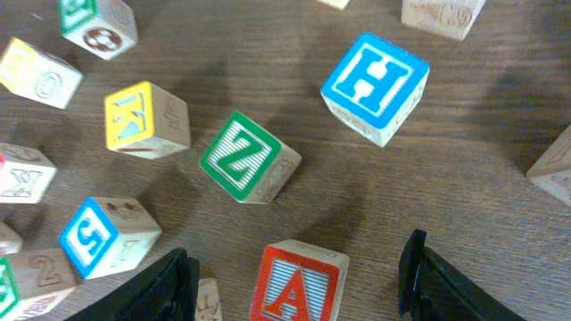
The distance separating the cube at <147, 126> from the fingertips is 0.099 metres.
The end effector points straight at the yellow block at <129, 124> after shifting 0.080 metres to the left and 0.026 metres up.
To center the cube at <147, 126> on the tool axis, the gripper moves 0.068 metres to the left and 0.026 metres up.
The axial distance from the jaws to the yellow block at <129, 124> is 0.071 metres.
